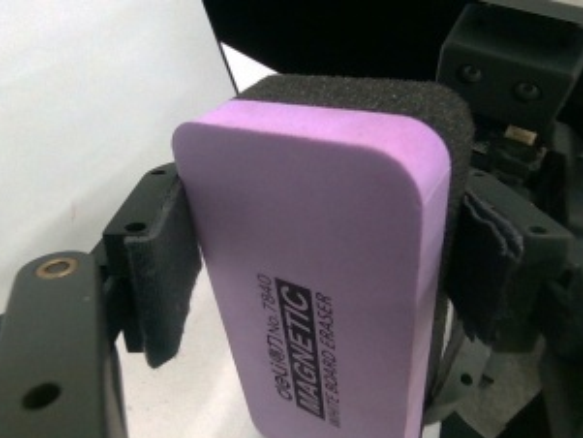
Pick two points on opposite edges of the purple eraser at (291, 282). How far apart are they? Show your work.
Real span ≈ 5.3 cm
Edge pixels: (209, 275), (435, 295)
Span in pixels = √((435 - 209)² + (295 - 275)²) = 227 px
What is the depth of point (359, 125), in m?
0.07
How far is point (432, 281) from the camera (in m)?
0.08
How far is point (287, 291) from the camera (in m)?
0.09
